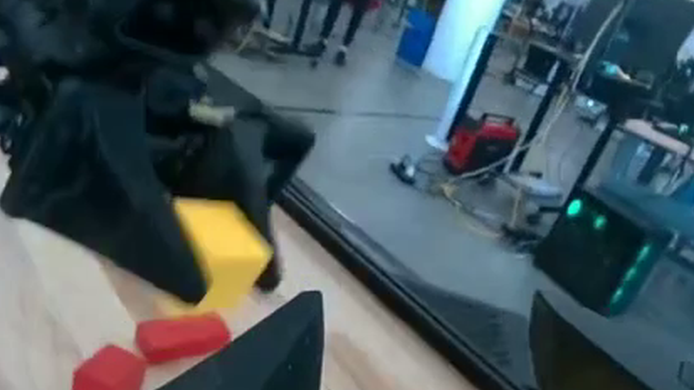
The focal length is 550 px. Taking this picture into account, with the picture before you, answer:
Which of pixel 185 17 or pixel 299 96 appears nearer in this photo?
pixel 185 17

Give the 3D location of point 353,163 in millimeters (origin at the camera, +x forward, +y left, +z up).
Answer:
(3431, -47, 189)

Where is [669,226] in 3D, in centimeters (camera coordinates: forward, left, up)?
(243.0, -147.6, -14.1)

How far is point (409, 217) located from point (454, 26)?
7.864 ft

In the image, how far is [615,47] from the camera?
310.9 centimetres

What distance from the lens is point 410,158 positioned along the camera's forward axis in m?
3.701

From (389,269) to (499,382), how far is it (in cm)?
16.4

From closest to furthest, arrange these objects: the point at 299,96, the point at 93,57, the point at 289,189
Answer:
the point at 93,57, the point at 289,189, the point at 299,96

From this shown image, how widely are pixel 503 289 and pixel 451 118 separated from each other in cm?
189.3

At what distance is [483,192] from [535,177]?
375 mm

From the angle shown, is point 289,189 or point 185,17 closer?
point 185,17

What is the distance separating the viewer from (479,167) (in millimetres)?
3720

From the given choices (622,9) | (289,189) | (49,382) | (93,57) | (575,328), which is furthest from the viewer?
(622,9)

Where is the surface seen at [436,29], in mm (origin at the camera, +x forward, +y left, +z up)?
(4792, -775, 1422)

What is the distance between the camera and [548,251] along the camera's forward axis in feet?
9.226

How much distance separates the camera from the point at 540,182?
11.653 ft

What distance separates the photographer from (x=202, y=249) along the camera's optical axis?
194mm

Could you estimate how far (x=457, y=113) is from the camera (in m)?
4.079

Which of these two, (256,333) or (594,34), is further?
(594,34)

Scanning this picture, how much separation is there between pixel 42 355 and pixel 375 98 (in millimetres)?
4533

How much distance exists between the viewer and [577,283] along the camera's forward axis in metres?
2.629

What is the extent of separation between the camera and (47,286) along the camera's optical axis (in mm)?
423

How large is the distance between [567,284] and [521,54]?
202.0cm
